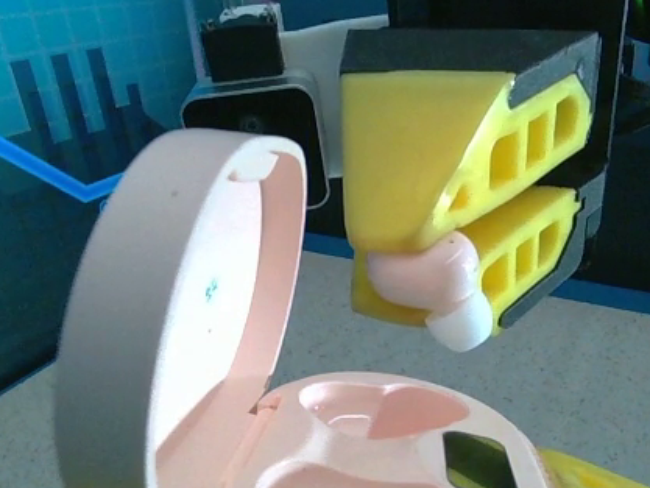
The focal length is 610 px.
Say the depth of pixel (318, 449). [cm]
About 7.2 centimetres.
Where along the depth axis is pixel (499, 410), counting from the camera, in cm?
Roughly 51.8 centimetres.
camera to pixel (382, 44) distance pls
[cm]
Roughly 13.1 centimetres from the viewpoint.
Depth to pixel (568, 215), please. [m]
It's about 0.142 metres away.
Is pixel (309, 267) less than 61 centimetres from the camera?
No.
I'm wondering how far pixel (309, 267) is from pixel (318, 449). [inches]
Estimated: 29.2 inches.
